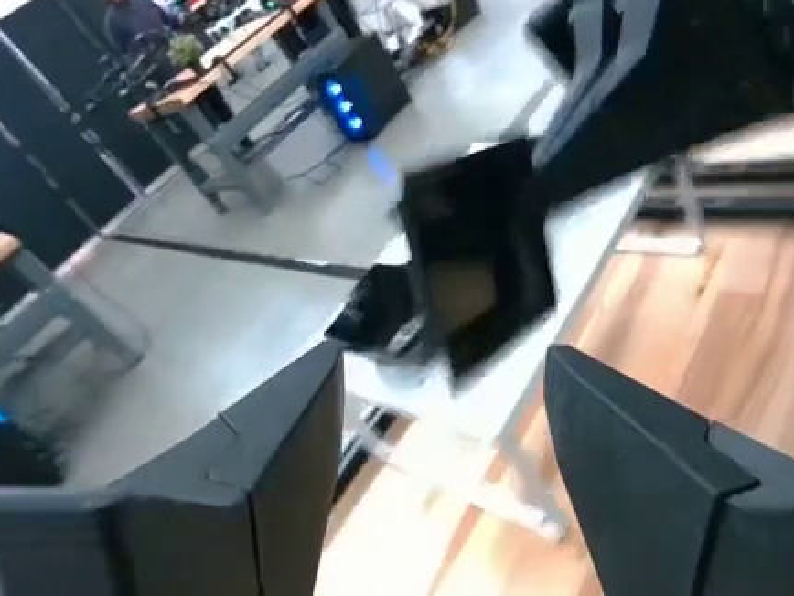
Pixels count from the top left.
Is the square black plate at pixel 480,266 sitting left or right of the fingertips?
Right
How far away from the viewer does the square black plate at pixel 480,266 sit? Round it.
18 cm
